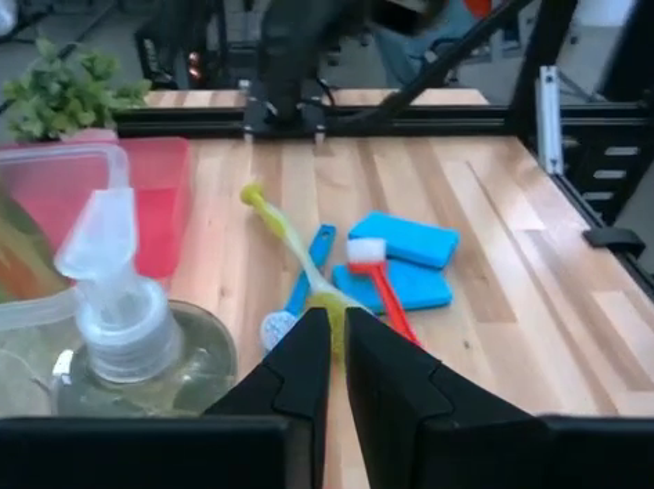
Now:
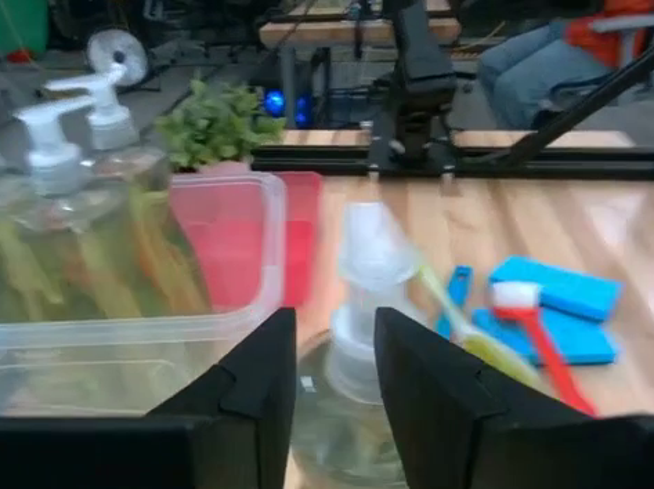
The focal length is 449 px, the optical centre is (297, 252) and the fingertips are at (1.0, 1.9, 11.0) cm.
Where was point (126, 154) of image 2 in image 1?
out of view
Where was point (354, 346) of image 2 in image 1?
[101, 333]
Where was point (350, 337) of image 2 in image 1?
[97, 326]
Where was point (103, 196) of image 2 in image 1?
out of view
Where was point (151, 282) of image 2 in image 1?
out of view
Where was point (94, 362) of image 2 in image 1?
out of view
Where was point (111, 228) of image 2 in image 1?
out of view
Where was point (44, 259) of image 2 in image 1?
out of view
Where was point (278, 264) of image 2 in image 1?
[128, 237]
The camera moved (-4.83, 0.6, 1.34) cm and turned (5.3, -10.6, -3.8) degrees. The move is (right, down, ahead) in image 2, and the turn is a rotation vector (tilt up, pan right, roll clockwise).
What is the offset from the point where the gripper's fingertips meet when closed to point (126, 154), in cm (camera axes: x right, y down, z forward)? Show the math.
Same point in image 1: out of view, so can't triangulate
Depth by eye ≈ 28.1 cm
Right of the camera = (x - centre x) × depth / focal length = (126 - 297) × 28.1 / 449 = -10.7 cm
Down from the camera = (y - centre y) × depth / focal length = (154 - 252) × 28.1 / 449 = -6.1 cm
Offset = (right, down, depth) - fingertips = (-10.7, -6.1, 28.1) - (1.0, 1.9, 11.0) = (-11.7, -8.0, 17.1) cm
Between the fingers? no
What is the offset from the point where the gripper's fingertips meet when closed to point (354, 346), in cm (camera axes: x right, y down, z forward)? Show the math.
Same point in image 1: (101, 333)
Lens distortion: small
Corrected for the turn = (101, 333) rotated by (-5.3, 10.6, 3.8) degrees = (185, 360)
Shift in x = 185 - 354 = -169 px
Pixels from centre = 185 - 297 = -112 px
Depth = (focal length × move right - pixels from centre × move ahead) / shift = (449 × (-4.83) - (-112) × 1.34) / (-169) = (-2168.67 - (-150.08)) / (-169) = -2018.59 / (-169) = 11.9 cm
Right of the camera = (x - centre x) × depth / focal length = (354 - 297) × 11.9 / 449 = 1.5 cm
Down from the camera = (y - centre y) × depth / focal length = (346 - 252) × 11.9 / 449 = 2.5 cm
Offset = (right, down, depth) - fingertips = (1.5, 2.5, 11.9) - (1.0, 1.9, 11.0) = (0.5, 0.6, 0.9) cm
Between the fingers? maybe
